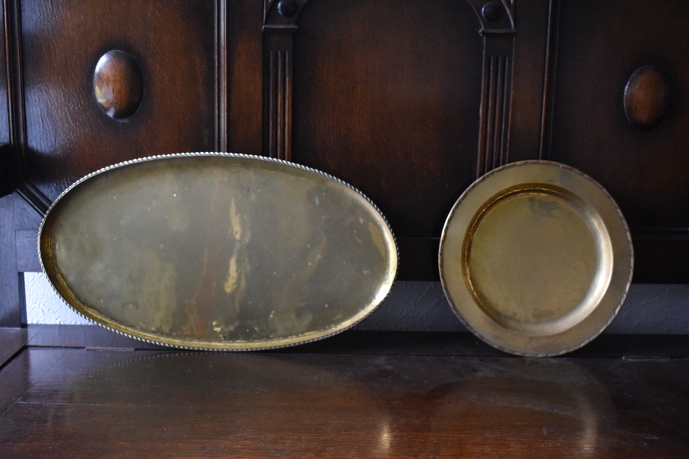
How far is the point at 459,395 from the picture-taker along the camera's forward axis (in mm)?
938

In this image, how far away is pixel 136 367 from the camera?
101 cm

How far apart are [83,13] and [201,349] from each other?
24.4 inches

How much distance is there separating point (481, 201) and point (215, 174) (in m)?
0.46

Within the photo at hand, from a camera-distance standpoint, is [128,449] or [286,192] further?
[286,192]

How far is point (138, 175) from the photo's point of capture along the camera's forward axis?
1054 mm

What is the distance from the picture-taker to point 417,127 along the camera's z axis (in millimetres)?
1102

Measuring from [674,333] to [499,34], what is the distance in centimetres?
71

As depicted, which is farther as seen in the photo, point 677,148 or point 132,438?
point 677,148

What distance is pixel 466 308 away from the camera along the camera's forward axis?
42.0 inches

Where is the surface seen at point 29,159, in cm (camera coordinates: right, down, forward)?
(-57, -13, 111)

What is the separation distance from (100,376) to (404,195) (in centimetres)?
59

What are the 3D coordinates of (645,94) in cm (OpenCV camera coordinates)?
(53, -24, 108)

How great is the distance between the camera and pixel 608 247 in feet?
3.52

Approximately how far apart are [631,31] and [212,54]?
73cm

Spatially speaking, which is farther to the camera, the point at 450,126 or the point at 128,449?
the point at 450,126

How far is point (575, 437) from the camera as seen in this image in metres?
0.83

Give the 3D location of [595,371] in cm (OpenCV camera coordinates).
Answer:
(42, 24, 103)

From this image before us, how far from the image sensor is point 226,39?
107cm

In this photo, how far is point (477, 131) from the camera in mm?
1105

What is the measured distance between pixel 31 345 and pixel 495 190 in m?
0.86
